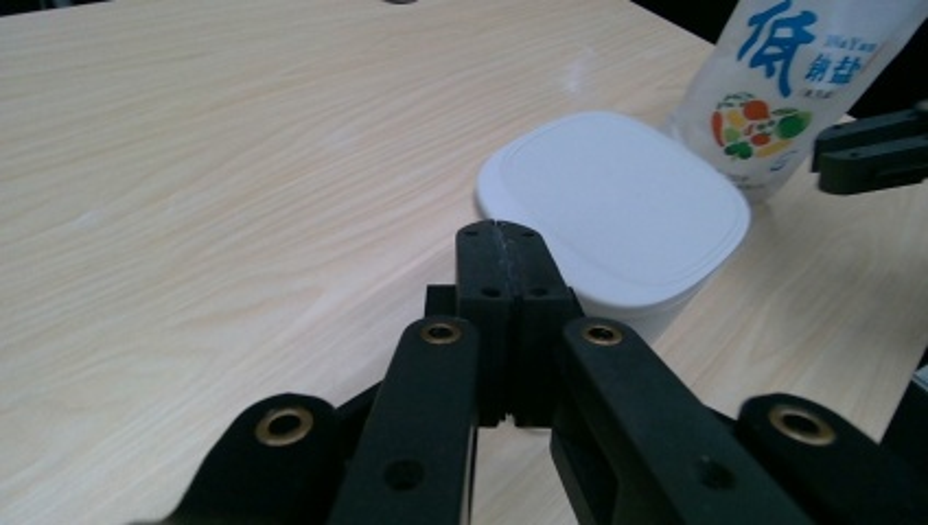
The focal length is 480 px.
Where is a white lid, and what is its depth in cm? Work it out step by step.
Pixel: (640, 215)
Endpoints: (533, 133), (700, 280)
Size in the image = √((700 − 533)² + (280 − 133)²) = 222 px
Real size ≈ 7.2 cm
Distance = focal length × real size ÷ size in the image = 480 × 7.2 ÷ 222 = 15.6 cm
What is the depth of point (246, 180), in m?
0.291
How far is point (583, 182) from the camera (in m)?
0.151
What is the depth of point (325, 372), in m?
0.222
